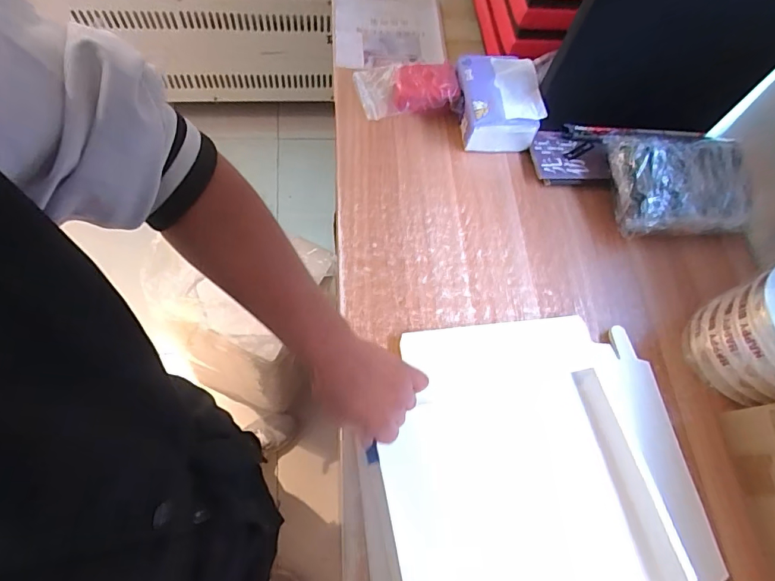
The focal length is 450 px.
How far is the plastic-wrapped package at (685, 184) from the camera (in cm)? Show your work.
Endpoints: (612, 182), (748, 182)
True size: about 19.5 cm
Size in the image = 748 - 612 = 136 px
Distance = focal length * true size / size in the image = 450 * 19.5 / 136 = 64.5 cm
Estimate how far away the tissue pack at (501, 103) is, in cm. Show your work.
Endpoints: (501, 56), (501, 152)
True size: about 14.5 cm
Size in the image = 152 - 56 = 96 px
Distance = focal length * true size / size in the image = 450 * 14.5 / 96 = 68.0 cm
